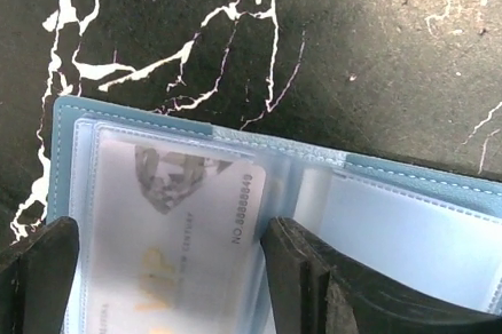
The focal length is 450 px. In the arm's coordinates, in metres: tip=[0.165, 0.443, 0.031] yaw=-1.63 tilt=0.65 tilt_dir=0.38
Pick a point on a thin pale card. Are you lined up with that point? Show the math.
Thin pale card: at (175, 205)
Going straight down, the gripper lands at: (175, 220)
Error right in the image ≈ 0.000 m
Error up in the image ≈ 0.005 m
Image right, in the arm's axes = (cos(yaw), sin(yaw)) = (cos(-1.63), sin(-1.63)) = (-0.059, -0.998)
Image up, in the arm's axes = (-sin(yaw), cos(yaw)) = (0.998, -0.059)
Move = error right * image right + error up * image up = 0.000 * (-0.059, -0.998) + 0.005 * (0.998, -0.059) = (0.005, 0.000) m
Goal = tip + move = (0.165, 0.443) + (0.005, 0.000) = (0.170, 0.443) m
Distance to move = sqrt(0.005^2 + 0.000^2) = 0.005 m
Lined up (within 0.02 m)? 0.005 < 0.02, so yes
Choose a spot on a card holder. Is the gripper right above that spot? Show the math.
Card holder: at (459, 238)
Going straight down, the gripper lands at: (175, 220)
Error right in the image ≈ 0.088 m
Error up in the image ≈ 0.003 m
Image right, in the arm's axes = (cos(yaw), sin(yaw)) = (cos(-1.63), sin(-1.63)) = (-0.059, -0.998)
Image up, in the arm's axes = (-sin(yaw), cos(yaw)) = (0.998, -0.059)
Move = error right * image right + error up * image up = 0.088 * (-0.059, -0.998) + 0.003 * (0.998, -0.059) = (-0.002, -0.088) m
Goal = tip + move = (0.165, 0.443) + (-0.002, -0.088) = (0.163, 0.355) m
Distance to move = sqrt((-0.002)^2 + (-0.088)^2) = 0.088 m
Lined up (within 0.02 m)? 0.088 >= 0.02, so no
